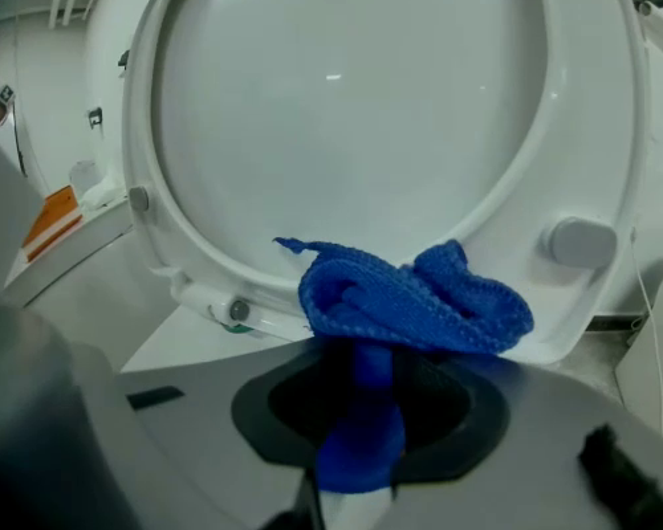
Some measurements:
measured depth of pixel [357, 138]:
8 cm
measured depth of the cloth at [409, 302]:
8 cm
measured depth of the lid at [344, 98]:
7 cm
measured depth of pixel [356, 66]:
6 cm
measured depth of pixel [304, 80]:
7 cm
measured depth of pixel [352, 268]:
10 cm
